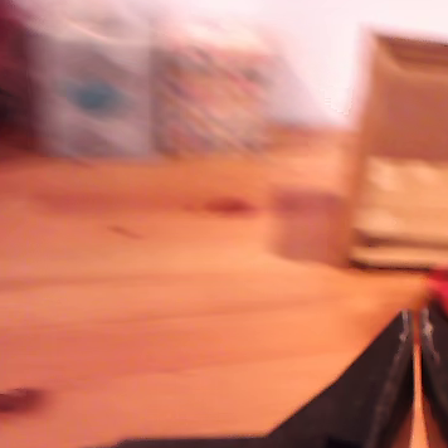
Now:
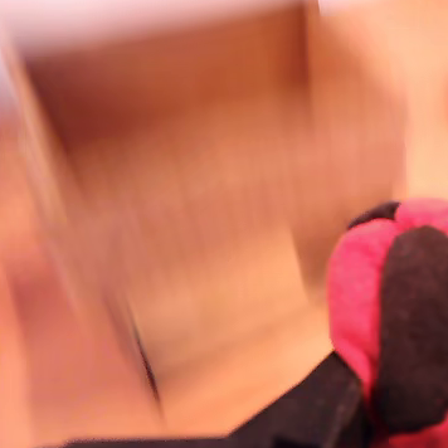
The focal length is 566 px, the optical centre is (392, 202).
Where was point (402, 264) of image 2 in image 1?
moved
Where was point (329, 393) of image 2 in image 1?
on the gripper
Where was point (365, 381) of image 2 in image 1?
on the gripper
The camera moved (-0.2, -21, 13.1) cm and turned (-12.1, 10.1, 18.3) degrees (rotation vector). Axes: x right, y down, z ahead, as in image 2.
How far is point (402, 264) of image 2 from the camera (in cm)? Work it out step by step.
In image 1: it moved, so can't triangulate
Depth ≈ 8.8 cm
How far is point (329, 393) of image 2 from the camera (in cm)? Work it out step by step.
In image 1: it moves with the camera, so can't triangulate
Depth ≈ 9.0 cm
